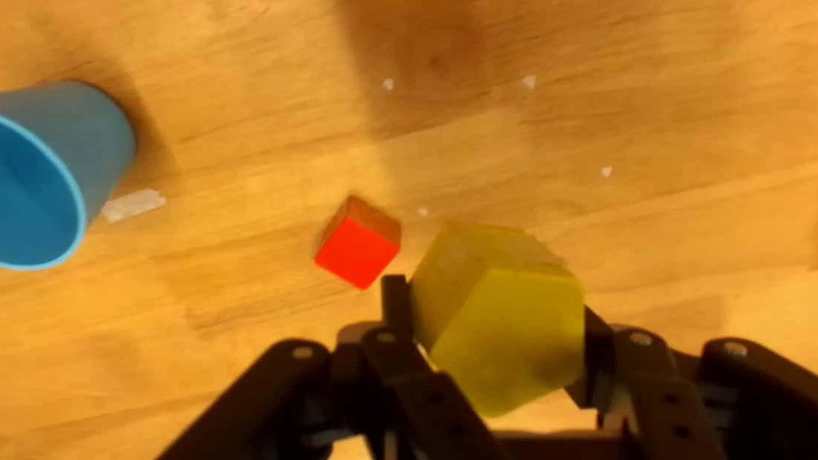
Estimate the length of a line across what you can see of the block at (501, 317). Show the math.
Actual size: about 5.3 cm
Endpoints: (433, 241), (564, 386)
Size in pixels = sqrt((564 - 433)^2 + (386 - 241)^2) = 195 px
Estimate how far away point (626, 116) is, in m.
0.29
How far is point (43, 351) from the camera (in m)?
0.41
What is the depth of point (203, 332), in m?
0.39
